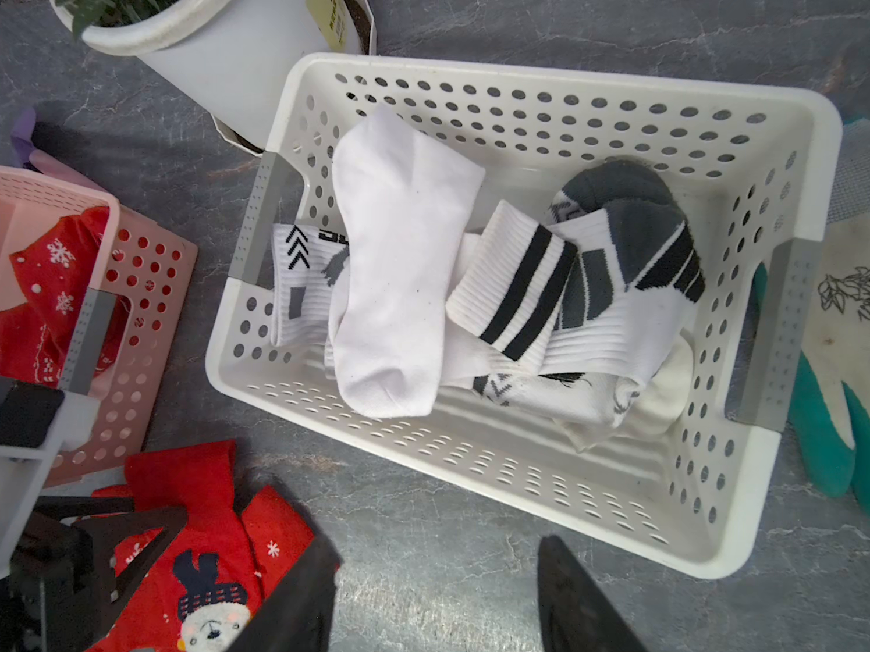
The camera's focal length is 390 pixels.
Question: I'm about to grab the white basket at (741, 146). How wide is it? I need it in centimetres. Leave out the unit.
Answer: 20.6

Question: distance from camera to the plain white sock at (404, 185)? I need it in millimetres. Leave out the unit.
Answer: 233

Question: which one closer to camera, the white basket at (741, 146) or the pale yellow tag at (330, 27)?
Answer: white basket

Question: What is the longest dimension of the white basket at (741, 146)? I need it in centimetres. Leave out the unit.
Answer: 29.3

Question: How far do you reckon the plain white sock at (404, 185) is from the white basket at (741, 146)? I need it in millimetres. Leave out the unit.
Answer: 183

